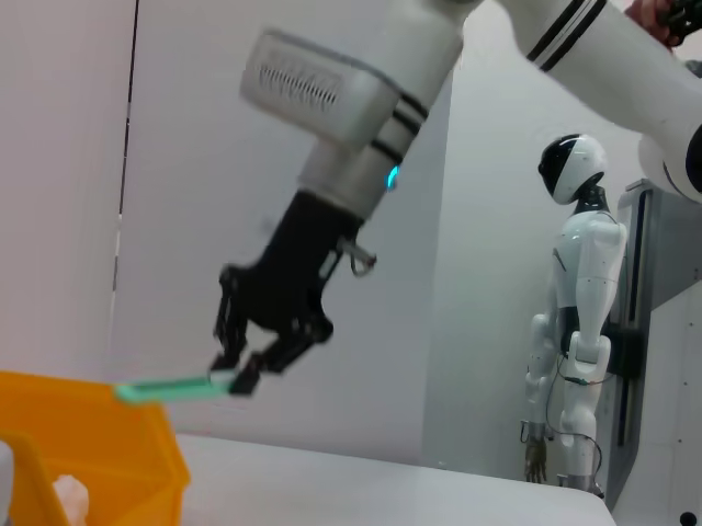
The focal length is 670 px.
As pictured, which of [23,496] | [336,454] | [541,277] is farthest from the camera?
[541,277]

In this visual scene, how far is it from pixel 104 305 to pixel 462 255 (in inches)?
71.48

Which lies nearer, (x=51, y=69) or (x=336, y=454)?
(x=51, y=69)

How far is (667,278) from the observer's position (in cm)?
186.9

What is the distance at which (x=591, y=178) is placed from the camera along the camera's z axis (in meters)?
2.041

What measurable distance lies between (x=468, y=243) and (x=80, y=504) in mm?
2134

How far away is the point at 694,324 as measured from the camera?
1860 millimetres

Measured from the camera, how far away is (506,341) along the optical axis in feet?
8.080

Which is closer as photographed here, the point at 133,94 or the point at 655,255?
the point at 133,94

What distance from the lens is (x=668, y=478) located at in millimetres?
1867

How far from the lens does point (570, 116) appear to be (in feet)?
7.958

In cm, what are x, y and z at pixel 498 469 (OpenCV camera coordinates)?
(56.9, 75.0, 247.1)

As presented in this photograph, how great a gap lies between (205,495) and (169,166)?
0.406 metres

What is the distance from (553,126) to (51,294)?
2.092m

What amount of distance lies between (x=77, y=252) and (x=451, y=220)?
1.870 m

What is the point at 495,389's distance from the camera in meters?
2.471

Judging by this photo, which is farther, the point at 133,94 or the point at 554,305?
the point at 554,305

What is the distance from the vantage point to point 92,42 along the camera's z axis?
757mm

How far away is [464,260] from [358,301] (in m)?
1.742

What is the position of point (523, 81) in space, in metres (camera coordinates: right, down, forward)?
(0.655, -0.673, 2.449)

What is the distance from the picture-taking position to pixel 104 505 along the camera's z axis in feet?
1.571

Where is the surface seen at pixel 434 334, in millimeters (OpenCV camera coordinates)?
(342, 258, 2501)

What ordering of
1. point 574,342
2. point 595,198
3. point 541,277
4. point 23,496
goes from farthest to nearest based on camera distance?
point 541,277 > point 595,198 > point 574,342 > point 23,496
